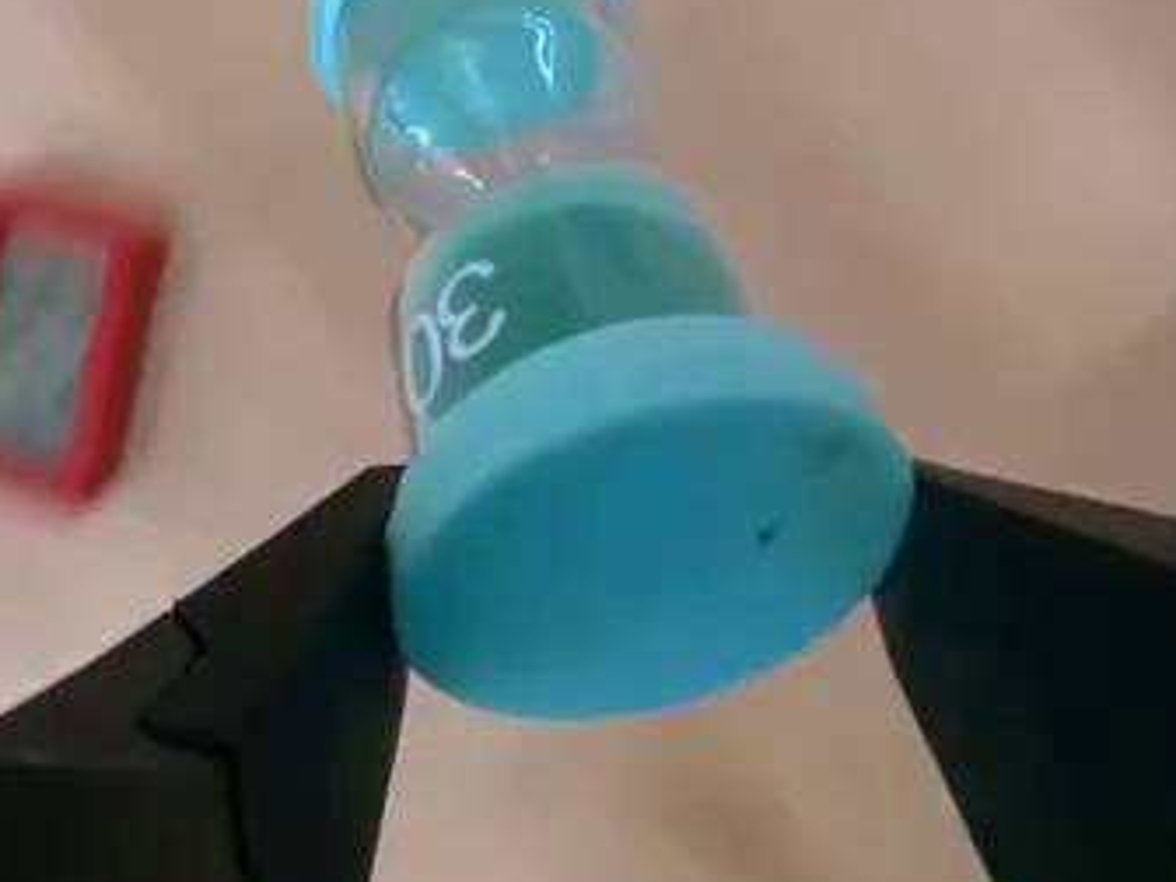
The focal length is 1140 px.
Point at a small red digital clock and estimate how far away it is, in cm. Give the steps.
Position in the image: (71, 243)
Endpoints: (15, 483), (80, 178)
Size in the image = sqrt((80 - 15)**2 + (483 - 178)**2) = 312 px
Real size ~ 6.3 cm
Depth = focal length * real size / size in the image = 1140 * 6.3 / 312 = 23.0 cm
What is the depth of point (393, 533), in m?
0.09
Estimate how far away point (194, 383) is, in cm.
23.3
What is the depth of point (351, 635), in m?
0.08
